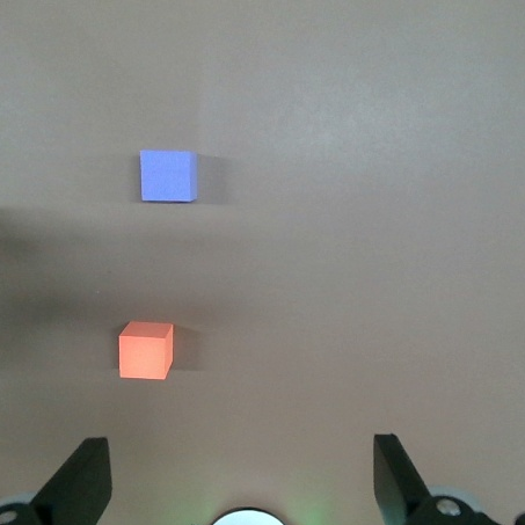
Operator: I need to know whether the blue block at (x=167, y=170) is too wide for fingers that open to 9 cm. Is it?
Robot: No
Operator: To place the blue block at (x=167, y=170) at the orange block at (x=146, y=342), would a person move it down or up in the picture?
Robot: Down
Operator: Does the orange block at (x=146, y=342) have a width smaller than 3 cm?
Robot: No
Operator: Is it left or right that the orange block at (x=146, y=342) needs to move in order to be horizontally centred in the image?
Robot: Right
